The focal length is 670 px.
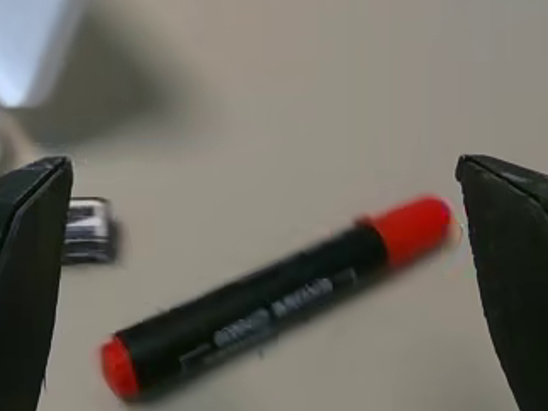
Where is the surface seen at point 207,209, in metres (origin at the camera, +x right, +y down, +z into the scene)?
(-0.022, 0.001, 0.223)

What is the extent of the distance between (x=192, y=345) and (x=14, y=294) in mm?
96

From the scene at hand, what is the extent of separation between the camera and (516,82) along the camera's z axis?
29.5cm

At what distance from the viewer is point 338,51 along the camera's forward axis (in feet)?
0.931

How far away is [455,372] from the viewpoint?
0.206 m

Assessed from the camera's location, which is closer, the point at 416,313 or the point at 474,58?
the point at 416,313

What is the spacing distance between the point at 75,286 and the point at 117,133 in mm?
62

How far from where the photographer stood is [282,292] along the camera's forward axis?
0.627ft

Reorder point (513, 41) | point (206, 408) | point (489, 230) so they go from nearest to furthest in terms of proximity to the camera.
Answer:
1. point (489, 230)
2. point (206, 408)
3. point (513, 41)

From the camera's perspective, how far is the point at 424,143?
0.261 meters

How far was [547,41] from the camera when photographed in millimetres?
317

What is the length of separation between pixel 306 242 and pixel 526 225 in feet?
0.408

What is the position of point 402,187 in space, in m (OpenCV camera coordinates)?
(0.046, -0.007, 0.245)

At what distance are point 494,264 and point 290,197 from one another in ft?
0.410

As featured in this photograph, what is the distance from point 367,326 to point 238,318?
45mm

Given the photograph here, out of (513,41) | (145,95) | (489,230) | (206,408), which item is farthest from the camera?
(513,41)

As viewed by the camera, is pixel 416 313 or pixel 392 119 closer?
pixel 416 313

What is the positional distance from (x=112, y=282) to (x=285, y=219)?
2.40 inches

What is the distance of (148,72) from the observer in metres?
0.254

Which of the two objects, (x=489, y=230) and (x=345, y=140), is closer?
(x=489, y=230)

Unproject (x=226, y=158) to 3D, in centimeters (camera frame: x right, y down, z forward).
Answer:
(-1.7, -1.7, 23.7)

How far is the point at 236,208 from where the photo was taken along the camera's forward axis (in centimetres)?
22.5

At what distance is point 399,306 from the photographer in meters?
0.216
